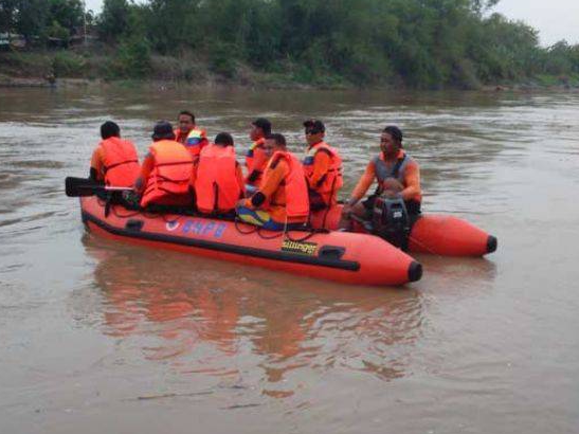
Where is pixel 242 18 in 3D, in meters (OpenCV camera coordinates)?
(-2.77, -11.79, 46.01)

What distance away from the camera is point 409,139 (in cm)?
1741

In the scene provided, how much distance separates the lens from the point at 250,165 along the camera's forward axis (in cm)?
751

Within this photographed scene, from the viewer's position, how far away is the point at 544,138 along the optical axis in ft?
59.1

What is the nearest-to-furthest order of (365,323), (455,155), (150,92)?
(365,323), (455,155), (150,92)

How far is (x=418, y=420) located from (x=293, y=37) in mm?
47058

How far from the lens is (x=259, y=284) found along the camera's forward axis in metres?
6.01

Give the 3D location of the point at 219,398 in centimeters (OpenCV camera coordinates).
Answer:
(-35, 92, 392)

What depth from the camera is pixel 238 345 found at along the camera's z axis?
464 cm

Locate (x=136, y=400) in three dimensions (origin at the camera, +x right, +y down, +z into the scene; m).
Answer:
(-0.77, 0.92, 3.87)

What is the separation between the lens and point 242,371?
14.0ft

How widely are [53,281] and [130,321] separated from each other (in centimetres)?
126

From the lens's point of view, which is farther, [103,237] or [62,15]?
[62,15]

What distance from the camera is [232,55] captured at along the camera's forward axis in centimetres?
4416

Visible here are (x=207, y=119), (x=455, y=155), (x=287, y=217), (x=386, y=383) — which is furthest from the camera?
(x=207, y=119)

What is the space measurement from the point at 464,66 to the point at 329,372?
5482 centimetres

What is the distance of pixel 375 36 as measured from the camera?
2047 inches

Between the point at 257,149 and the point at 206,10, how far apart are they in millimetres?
41607

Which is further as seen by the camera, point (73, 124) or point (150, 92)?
point (150, 92)

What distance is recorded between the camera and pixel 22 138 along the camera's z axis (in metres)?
15.4

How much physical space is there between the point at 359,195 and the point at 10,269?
298cm

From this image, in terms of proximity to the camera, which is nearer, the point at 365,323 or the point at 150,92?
the point at 365,323

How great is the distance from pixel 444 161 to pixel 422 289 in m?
7.96
